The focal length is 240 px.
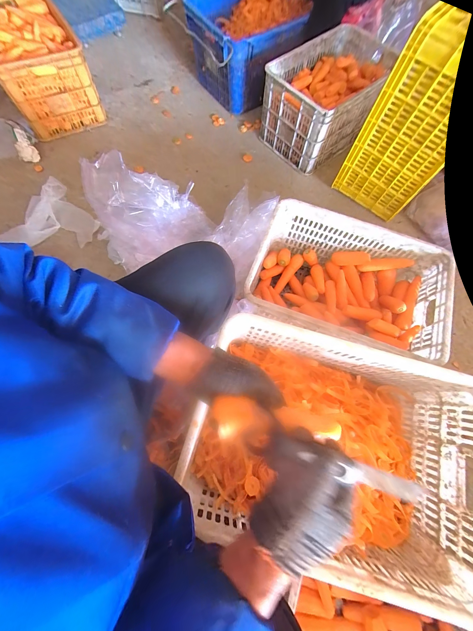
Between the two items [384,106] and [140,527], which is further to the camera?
[384,106]

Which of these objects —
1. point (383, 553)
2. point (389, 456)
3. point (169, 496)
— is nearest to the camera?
point (169, 496)

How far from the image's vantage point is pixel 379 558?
490mm

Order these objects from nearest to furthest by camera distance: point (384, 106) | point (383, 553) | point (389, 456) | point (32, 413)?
1. point (32, 413)
2. point (383, 553)
3. point (389, 456)
4. point (384, 106)

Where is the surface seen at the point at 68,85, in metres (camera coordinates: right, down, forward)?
(-0.709, -0.975, 0.996)

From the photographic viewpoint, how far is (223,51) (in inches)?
35.72

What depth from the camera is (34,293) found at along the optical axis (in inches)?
10.34

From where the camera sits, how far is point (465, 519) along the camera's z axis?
1.598 feet

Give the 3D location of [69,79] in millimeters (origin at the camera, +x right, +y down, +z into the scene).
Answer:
(-696, -988, 984)

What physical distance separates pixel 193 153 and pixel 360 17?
110.2cm

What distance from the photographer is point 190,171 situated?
3.552 ft

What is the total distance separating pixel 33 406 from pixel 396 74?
3.513 feet

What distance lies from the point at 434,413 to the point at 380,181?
2.758ft

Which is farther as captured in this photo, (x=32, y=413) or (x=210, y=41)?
(x=210, y=41)

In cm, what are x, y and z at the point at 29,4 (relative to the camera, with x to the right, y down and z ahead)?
(-91.5, -137.7, 104.2)

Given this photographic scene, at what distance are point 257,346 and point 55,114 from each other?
1.313m

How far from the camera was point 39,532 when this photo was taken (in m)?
0.155

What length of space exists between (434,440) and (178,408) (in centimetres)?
68.7

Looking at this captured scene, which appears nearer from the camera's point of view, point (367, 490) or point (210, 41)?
point (367, 490)

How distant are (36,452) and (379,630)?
2.896 feet

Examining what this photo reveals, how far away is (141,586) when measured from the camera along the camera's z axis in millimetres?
241

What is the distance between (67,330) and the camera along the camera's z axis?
274mm

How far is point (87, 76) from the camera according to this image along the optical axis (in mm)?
994
